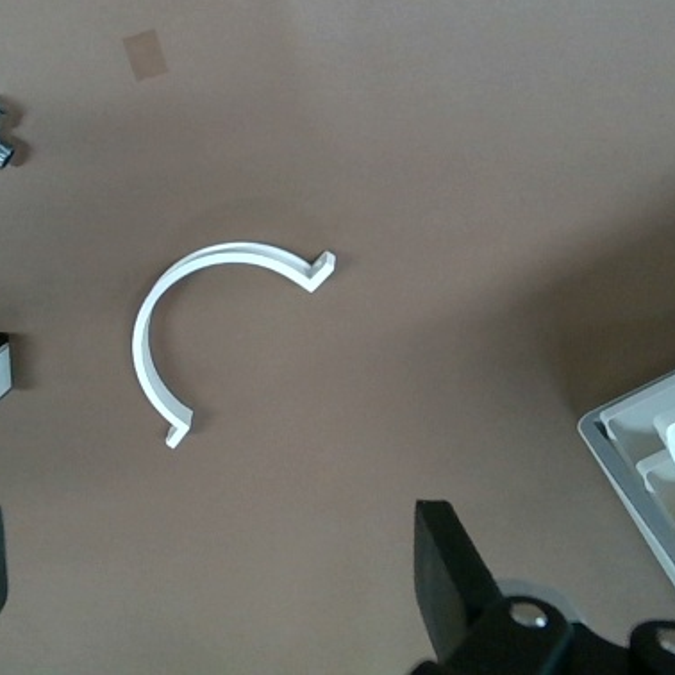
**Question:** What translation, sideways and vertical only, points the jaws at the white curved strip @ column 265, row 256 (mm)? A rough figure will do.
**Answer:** Right: 15 mm, up: 31 mm.

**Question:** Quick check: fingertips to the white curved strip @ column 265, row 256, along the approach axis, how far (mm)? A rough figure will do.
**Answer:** Roughly 337 mm.

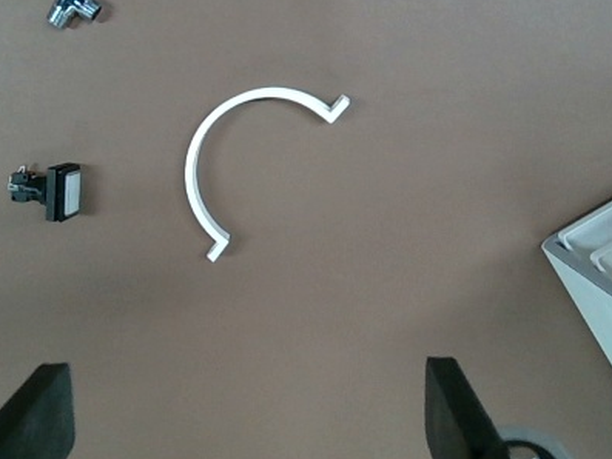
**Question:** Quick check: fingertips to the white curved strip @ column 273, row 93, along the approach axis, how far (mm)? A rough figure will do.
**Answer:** Roughly 395 mm.

